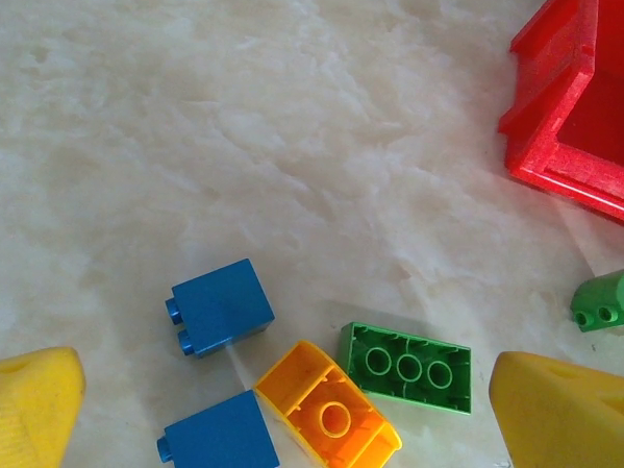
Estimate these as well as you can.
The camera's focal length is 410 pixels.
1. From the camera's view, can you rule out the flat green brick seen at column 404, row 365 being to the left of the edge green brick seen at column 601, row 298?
No.
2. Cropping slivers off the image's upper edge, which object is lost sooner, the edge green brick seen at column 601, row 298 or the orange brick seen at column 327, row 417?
The edge green brick.
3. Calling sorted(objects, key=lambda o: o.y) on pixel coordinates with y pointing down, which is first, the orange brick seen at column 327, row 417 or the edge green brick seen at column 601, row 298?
The edge green brick.
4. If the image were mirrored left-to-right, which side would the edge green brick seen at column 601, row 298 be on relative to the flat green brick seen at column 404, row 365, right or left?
Left.
